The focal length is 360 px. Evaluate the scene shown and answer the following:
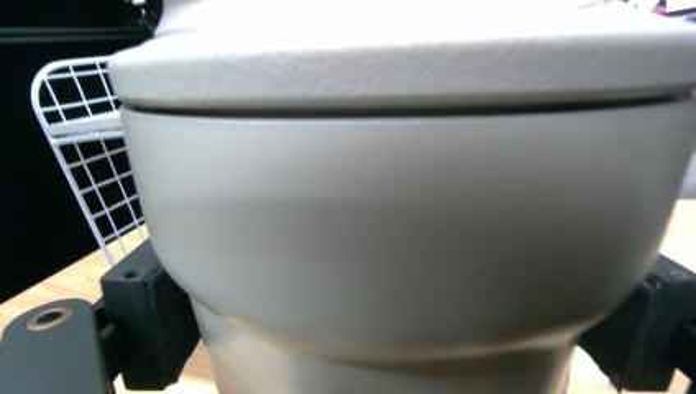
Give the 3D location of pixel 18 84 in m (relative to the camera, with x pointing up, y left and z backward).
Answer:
(0.296, 0.868, -0.938)

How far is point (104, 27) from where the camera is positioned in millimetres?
1169

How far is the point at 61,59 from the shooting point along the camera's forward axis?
1038 mm

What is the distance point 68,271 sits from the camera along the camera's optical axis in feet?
1.613

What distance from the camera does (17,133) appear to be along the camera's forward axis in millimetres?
924

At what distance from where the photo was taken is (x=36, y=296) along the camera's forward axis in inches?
17.45

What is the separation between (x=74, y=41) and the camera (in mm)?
1074

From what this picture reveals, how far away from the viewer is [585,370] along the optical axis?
0.226 metres

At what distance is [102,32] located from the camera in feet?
3.794

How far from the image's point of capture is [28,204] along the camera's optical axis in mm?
934
